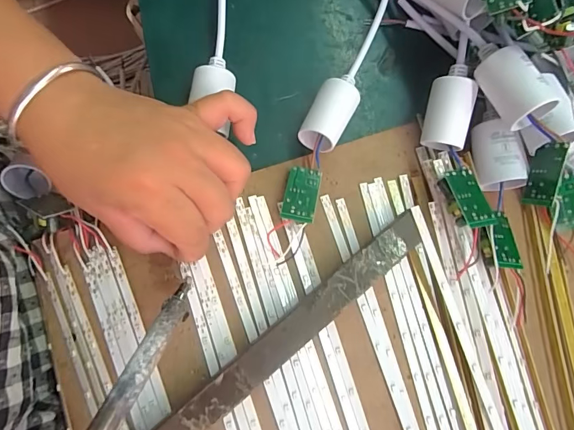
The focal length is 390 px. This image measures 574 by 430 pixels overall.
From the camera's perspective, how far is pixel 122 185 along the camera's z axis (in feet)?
0.617

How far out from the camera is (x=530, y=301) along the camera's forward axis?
25.4cm

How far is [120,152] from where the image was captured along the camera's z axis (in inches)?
7.38

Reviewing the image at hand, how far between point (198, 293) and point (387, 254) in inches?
4.72

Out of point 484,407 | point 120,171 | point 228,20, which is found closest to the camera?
point 120,171

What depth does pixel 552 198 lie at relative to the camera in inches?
8.84

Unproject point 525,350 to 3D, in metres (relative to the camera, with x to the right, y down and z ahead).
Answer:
(0.146, 0.083, 0.244)

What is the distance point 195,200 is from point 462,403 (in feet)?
0.653

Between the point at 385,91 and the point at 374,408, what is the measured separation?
212 millimetres

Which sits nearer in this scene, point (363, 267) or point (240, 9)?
point (363, 267)

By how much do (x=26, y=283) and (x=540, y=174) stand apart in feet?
1.095

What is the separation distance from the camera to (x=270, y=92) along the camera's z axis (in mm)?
275

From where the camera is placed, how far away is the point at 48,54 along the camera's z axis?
201 mm

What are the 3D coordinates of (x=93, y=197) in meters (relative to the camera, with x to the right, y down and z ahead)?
(-0.100, -0.009, 0.200)

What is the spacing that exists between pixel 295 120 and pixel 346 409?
0.625ft

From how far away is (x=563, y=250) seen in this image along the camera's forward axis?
0.260 meters

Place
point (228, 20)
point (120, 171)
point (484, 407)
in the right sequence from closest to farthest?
point (120, 171), point (484, 407), point (228, 20)

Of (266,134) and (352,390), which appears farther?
(266,134)

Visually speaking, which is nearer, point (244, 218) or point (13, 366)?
point (13, 366)

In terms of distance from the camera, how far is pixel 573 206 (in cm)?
24.8

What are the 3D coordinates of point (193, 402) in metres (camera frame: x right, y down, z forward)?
(-0.052, 0.105, 0.220)

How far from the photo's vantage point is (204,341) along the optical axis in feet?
0.791

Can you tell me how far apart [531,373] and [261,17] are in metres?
0.299
